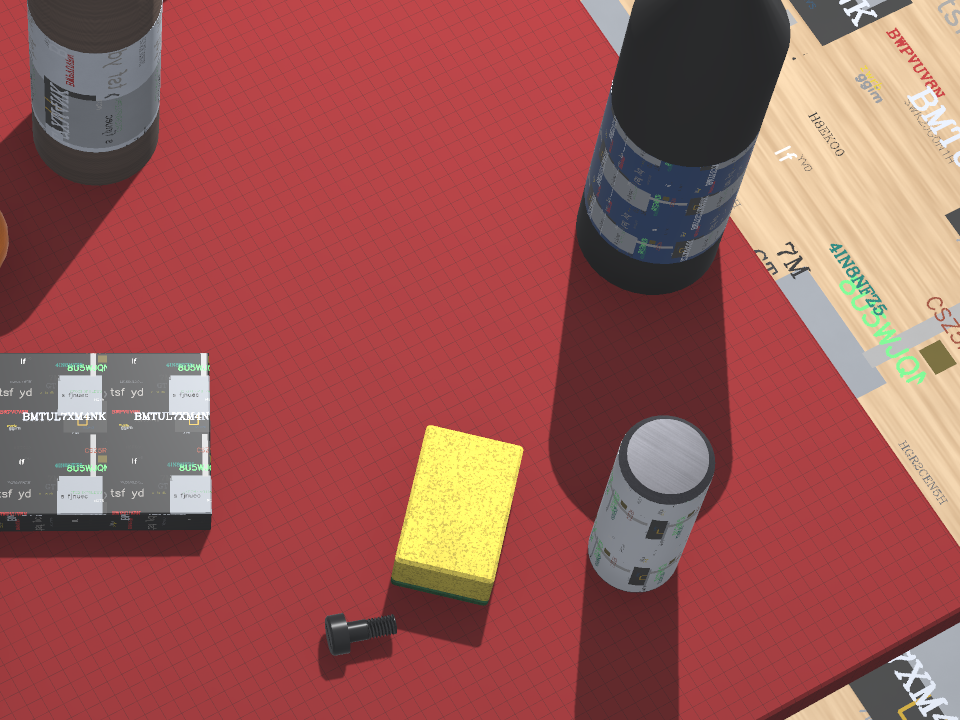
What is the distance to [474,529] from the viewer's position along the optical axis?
5.978 feet

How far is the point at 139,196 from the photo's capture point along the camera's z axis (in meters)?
1.94

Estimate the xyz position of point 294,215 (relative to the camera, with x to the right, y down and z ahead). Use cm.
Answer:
(-11.2, -8.7, 194.2)

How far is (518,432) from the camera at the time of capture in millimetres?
1892

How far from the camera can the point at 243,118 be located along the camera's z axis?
1968 millimetres

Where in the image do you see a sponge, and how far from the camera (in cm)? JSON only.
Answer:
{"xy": [457, 515], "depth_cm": 182.5}

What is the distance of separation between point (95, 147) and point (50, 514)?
0.748ft

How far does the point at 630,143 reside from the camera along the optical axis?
1.81m

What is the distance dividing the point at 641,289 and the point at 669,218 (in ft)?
0.29

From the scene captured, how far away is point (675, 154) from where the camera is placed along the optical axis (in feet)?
5.89

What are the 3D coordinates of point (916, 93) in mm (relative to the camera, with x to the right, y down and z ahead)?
(372, -227, 2749)

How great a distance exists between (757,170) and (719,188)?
0.87 meters

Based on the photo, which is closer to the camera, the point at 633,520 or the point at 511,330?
the point at 633,520

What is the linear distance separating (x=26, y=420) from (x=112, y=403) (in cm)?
5.0

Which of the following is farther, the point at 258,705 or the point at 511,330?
the point at 511,330

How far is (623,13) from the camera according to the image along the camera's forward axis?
9.036 ft

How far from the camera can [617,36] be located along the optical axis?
9.000 ft

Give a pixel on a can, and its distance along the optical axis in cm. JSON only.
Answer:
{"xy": [650, 503], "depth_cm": 174.1}
